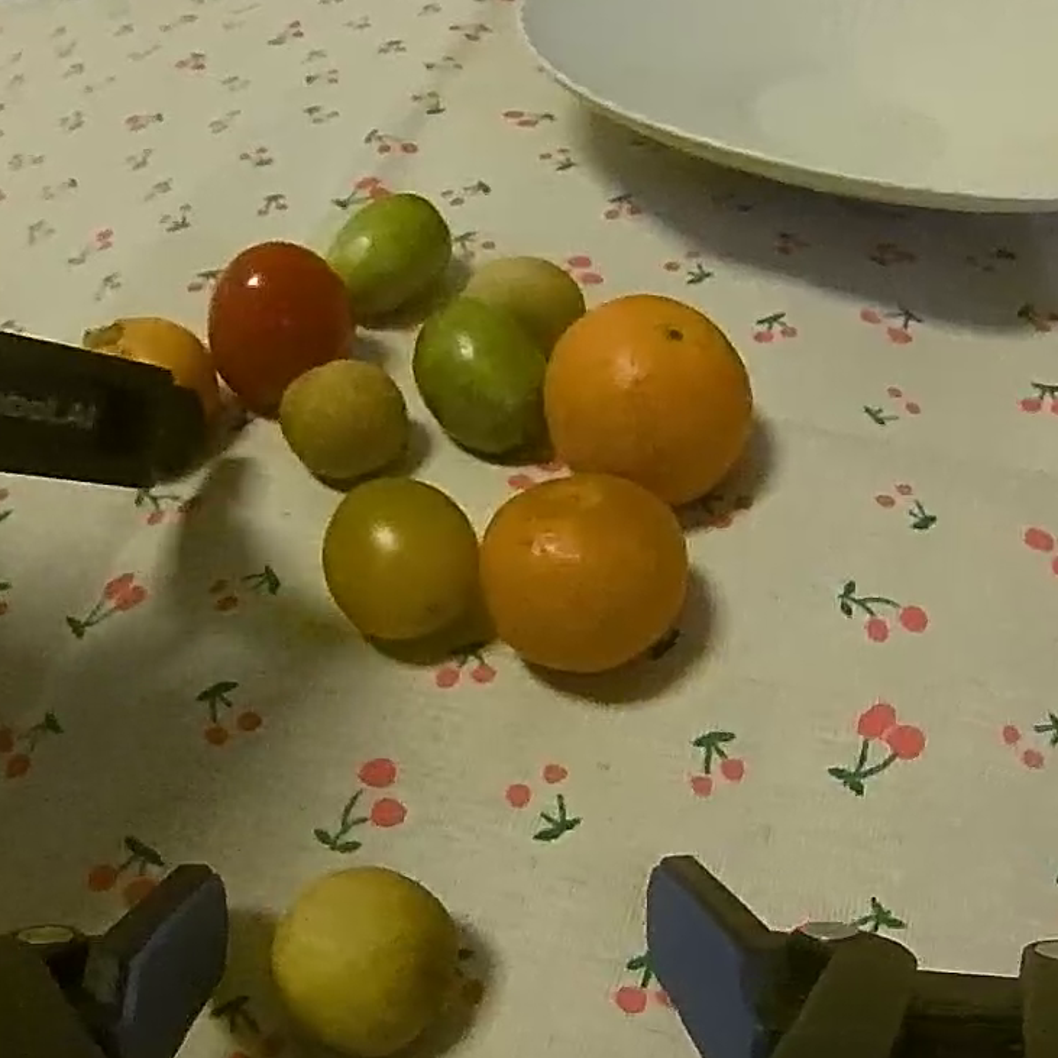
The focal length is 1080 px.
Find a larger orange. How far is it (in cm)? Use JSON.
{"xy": [643, 391], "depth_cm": 19.9}
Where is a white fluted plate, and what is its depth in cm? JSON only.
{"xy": [860, 64], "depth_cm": 32.0}
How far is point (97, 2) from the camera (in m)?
0.469
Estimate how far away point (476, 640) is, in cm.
20.0
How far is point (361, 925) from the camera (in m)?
0.147
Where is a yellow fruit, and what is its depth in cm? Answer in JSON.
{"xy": [362, 953], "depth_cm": 14.5}
